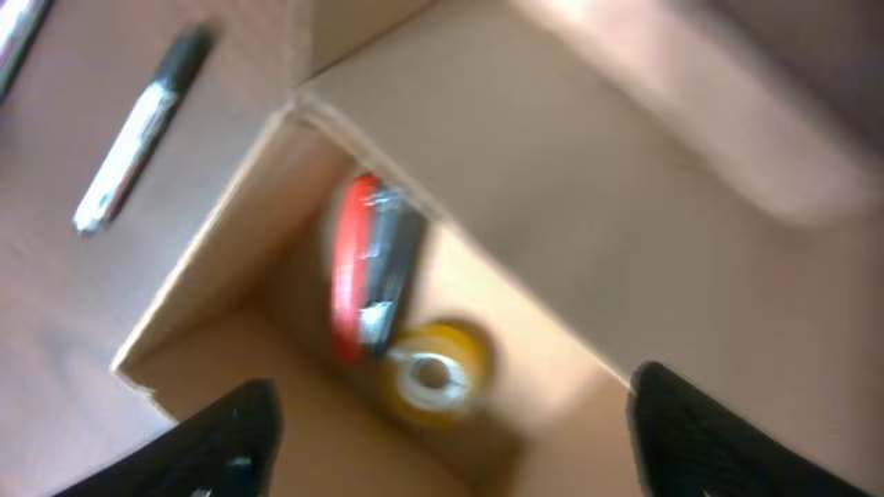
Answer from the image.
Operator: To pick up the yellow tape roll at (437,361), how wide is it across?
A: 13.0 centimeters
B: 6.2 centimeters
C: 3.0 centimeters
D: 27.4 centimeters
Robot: B
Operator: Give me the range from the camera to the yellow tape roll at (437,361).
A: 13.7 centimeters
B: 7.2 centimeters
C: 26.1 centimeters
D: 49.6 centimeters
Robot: C
